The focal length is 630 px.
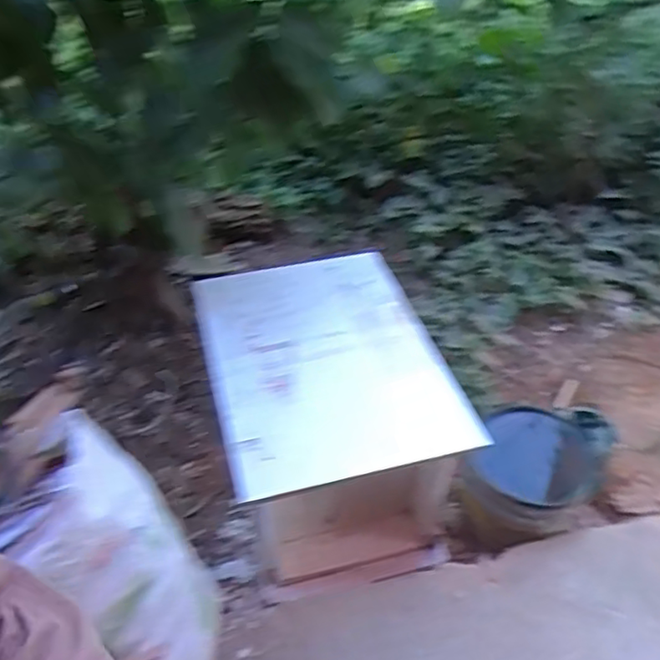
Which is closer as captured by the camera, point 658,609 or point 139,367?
point 658,609

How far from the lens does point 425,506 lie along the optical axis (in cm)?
181.1

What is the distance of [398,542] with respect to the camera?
1.716 meters

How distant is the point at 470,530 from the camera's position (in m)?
1.751

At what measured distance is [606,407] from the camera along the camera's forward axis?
216.2cm

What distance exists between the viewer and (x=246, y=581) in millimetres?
1691

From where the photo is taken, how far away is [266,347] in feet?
5.409

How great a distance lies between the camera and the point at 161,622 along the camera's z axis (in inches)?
43.14

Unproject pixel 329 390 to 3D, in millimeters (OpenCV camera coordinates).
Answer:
(-1, 149, 1549)

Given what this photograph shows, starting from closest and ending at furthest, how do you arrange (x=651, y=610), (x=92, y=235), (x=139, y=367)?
1. (x=651, y=610)
2. (x=139, y=367)
3. (x=92, y=235)

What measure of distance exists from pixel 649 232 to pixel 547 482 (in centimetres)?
128.3

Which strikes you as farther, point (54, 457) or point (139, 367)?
point (139, 367)

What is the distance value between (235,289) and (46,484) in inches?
34.66

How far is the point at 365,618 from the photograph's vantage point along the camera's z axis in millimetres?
1454

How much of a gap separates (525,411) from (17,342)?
2.052m

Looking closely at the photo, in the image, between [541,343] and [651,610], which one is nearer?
[651,610]

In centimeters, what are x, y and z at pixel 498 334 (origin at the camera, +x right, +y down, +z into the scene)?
(60.6, 1.7, 226.5)

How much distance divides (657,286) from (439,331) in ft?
3.197

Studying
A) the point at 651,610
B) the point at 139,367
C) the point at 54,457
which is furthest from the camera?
the point at 139,367

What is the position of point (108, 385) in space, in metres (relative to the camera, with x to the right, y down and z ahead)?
(-0.793, 0.199, 2.249)

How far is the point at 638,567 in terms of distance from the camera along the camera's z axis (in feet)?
4.886

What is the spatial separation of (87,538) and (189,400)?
1.282m

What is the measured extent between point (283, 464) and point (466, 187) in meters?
1.832
